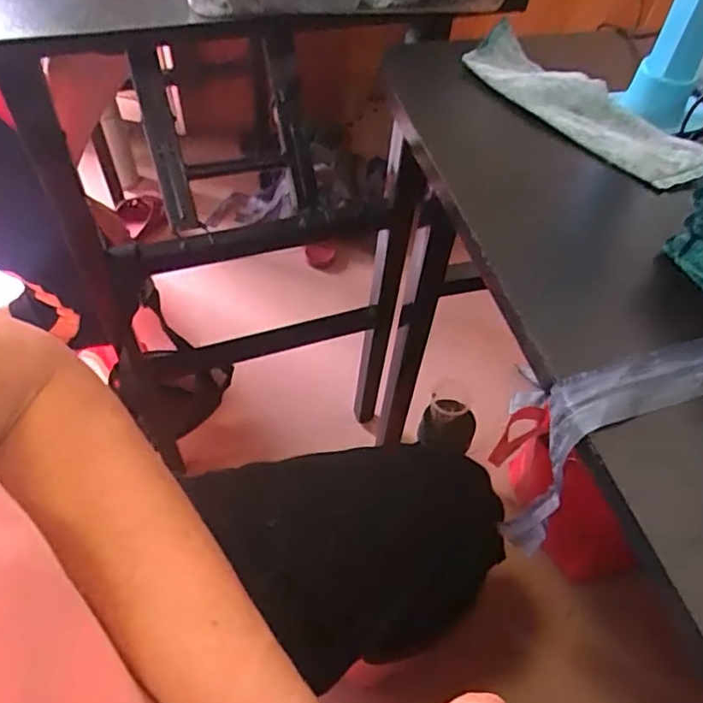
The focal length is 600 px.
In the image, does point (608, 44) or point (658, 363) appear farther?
point (608, 44)

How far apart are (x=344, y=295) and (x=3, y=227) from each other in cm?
73.0

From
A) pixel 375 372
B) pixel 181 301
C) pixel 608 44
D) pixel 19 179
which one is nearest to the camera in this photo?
pixel 608 44

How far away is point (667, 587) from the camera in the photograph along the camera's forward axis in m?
0.83

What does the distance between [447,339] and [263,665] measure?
0.97m

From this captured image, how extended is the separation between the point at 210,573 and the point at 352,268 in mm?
1197

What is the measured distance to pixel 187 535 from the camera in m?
0.26

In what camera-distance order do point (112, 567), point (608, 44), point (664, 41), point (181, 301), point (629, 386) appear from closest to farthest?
point (112, 567)
point (629, 386)
point (664, 41)
point (608, 44)
point (181, 301)

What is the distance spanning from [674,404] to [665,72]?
25.8cm

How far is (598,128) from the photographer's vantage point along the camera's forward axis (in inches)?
16.21

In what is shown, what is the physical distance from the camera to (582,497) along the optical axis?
840mm

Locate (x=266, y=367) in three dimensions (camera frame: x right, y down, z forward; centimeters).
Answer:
(-15.1, 3.0, 107.9)

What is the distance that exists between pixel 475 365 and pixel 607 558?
1.477ft

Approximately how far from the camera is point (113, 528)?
25.3 cm

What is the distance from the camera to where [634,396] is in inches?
10.90

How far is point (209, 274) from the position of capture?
1.37 meters

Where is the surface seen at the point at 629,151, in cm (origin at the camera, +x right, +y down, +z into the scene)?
(18.4, -13.1, 39.8)

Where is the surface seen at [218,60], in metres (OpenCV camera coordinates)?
(-0.259, -0.566, 1.226)

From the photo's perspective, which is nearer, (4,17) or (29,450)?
(29,450)

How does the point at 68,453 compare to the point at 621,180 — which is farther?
the point at 621,180

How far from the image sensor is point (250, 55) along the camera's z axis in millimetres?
1193

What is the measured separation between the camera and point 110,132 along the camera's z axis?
54.89 inches

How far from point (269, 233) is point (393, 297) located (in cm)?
25.2
